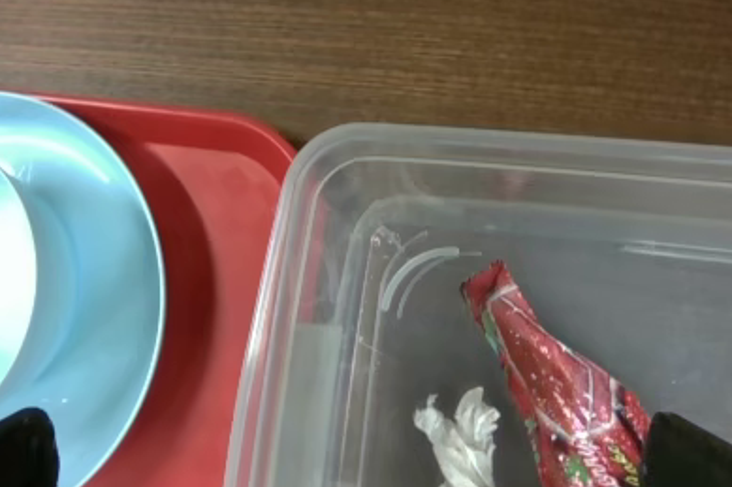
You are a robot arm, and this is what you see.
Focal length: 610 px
### What is the projected distance from the fingertips to the red wrapper along the approach direction? Answer in centimeters. No need to be exact. Return JSON.
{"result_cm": 9}

### How far ahead of your fingertips is the red tray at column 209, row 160, counting only the way the gripper faces? Answer in centimeters. No need to be exact. Return JSON.
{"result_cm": 18}

